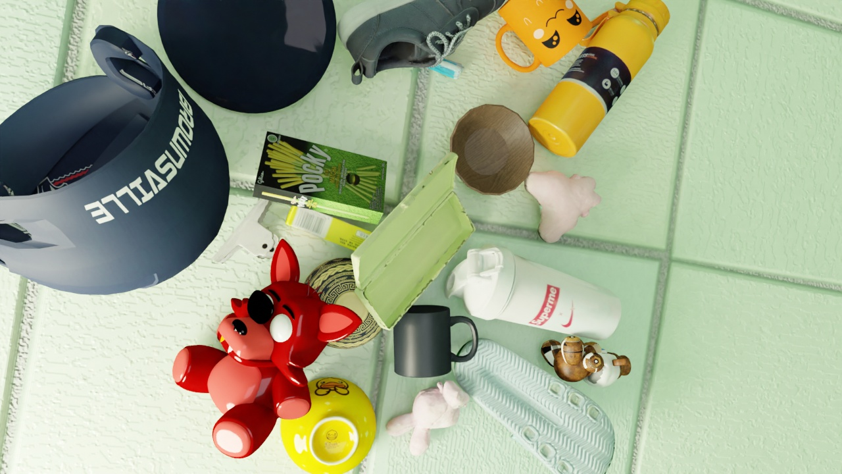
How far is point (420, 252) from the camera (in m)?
0.686
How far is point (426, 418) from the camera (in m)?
0.745
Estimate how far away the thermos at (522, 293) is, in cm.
77.7
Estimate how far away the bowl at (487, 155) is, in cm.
78.5
